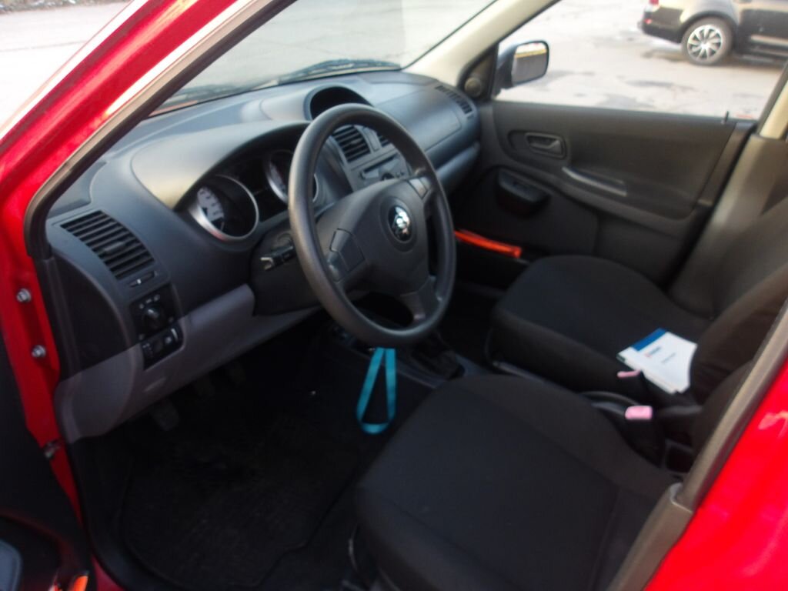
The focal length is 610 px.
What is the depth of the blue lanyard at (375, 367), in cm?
126.5
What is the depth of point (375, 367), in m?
1.25
